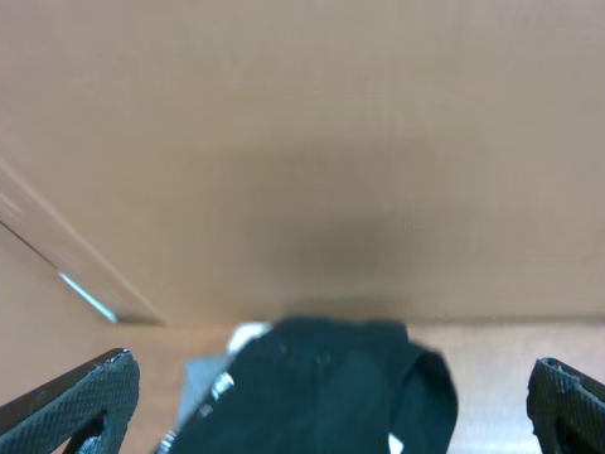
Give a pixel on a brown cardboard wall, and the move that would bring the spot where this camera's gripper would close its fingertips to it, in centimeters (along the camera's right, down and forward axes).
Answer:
(334,151), offset (2.2, -9.9, 26.0)

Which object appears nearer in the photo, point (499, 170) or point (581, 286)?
point (499, 170)

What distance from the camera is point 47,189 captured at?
1.440 feet

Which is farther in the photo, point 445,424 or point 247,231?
point 247,231

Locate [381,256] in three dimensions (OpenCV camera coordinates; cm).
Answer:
(9.2, 3.4, 46.7)

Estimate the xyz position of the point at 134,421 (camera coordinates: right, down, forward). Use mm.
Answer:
(-231, 269, 581)

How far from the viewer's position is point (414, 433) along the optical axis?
1.139 ft

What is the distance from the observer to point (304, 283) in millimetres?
526

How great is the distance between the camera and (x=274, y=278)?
0.523 metres

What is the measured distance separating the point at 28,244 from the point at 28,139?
0.217 metres

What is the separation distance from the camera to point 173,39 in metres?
0.288

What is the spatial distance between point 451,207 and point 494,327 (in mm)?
260

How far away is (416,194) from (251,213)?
0.167 metres

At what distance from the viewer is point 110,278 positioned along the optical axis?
0.582m

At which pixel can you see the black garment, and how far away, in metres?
(323,391), 0.345 metres

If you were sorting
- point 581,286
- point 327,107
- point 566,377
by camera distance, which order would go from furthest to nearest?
1. point 581,286
2. point 327,107
3. point 566,377

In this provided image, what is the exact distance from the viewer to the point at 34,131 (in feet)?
1.227

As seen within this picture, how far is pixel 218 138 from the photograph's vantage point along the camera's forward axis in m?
0.355

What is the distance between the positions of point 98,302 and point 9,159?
12.09 inches
